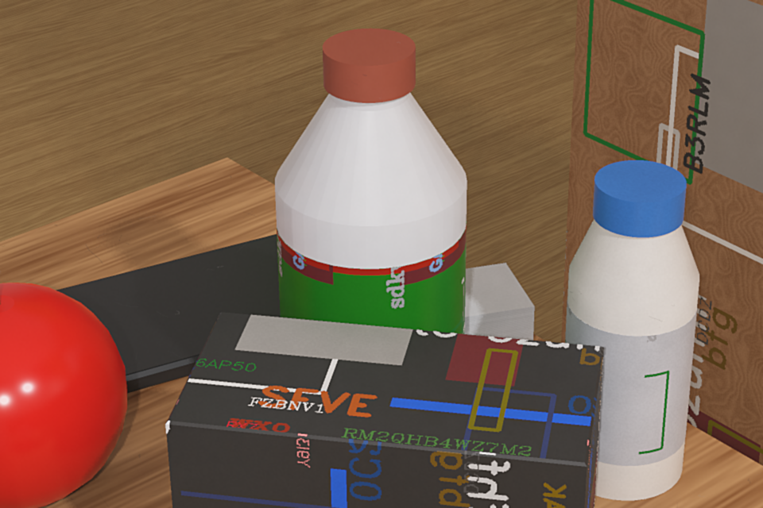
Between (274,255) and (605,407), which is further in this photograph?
(274,255)

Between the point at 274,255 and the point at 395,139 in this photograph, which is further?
the point at 274,255

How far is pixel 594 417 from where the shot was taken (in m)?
0.554

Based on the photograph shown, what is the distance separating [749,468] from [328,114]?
203mm

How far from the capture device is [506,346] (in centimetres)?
58.7

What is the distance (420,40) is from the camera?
3.054 m

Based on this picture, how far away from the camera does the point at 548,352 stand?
1.914 feet

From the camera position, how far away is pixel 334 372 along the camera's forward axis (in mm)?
575

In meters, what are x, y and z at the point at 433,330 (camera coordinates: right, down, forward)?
(0.017, 0.026, 0.615)

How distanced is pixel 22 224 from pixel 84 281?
178.3 centimetres

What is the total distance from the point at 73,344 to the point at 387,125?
12.9cm

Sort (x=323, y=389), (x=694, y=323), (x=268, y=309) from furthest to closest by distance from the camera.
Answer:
(x=268, y=309) > (x=694, y=323) > (x=323, y=389)

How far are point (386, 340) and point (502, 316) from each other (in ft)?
0.352

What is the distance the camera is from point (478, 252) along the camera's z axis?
2.439m

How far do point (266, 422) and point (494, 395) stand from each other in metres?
0.071

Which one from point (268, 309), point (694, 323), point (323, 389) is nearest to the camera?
point (323, 389)

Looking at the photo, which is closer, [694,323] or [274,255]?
[694,323]

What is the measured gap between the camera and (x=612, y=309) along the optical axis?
1.983 ft

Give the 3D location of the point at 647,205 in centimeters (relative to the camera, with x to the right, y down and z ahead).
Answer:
(8.6, -1.5, 59.0)

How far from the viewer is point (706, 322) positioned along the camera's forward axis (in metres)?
1.022

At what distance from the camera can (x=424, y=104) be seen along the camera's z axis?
2.839 metres

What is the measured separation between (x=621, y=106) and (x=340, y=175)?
1.495 feet

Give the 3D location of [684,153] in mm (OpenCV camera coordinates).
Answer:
(164, -54, 991)
